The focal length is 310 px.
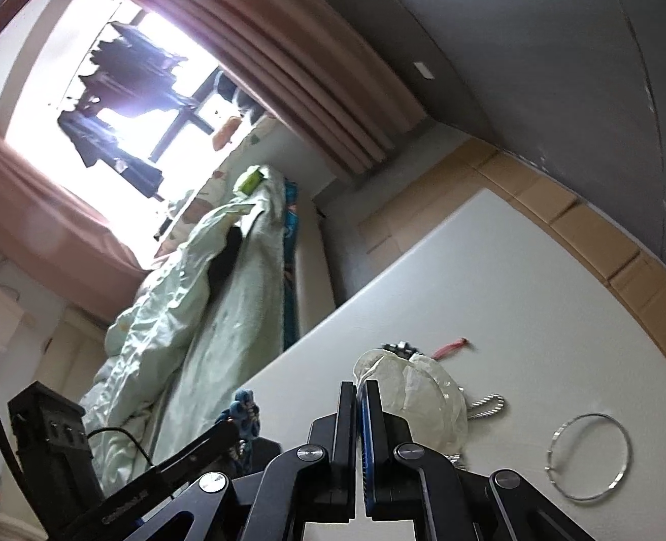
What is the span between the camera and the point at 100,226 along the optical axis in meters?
1.554

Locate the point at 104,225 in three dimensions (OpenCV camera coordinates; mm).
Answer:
(-1436, -334, 1576)

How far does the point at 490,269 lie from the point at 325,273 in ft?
2.916

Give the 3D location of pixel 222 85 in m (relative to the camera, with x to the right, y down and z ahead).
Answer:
(-0.659, -1.114, 1.539)

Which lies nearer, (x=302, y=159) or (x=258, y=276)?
(x=258, y=276)

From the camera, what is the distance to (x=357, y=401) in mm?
112

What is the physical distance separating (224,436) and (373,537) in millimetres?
129

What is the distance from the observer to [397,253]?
1095 millimetres

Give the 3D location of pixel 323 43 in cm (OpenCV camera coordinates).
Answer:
(-6.8, -109.0, 120.4)

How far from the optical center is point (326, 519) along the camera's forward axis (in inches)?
2.36

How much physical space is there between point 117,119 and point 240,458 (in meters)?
2.747

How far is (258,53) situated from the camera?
46.34 inches

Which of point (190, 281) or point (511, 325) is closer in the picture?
point (511, 325)

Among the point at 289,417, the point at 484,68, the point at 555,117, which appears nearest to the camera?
the point at 289,417

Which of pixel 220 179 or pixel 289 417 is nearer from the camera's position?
pixel 289 417

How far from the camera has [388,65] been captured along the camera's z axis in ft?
4.355

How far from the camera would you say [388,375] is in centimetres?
15.3

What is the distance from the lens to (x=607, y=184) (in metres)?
0.483

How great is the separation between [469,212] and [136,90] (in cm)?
222.7

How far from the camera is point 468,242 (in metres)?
0.267

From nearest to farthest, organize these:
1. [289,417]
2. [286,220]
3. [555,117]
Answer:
[289,417], [555,117], [286,220]

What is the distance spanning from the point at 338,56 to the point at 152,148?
187.4cm

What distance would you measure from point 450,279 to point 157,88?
220.1cm
